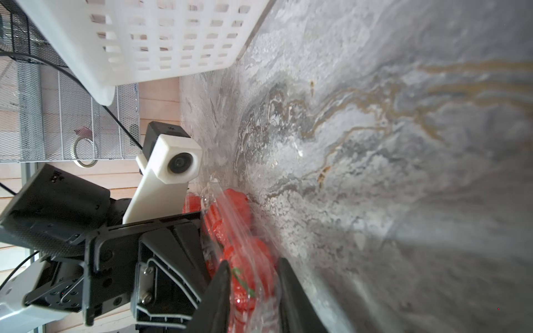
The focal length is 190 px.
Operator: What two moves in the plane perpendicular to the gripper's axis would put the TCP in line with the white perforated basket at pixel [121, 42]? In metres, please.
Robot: Left: 0.074 m, then up: 0.098 m.
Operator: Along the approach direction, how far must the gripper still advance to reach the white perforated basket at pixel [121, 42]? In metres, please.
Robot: 0.055 m.
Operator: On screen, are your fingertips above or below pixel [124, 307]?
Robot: Above.
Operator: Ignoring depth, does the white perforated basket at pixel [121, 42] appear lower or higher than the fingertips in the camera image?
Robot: Higher.
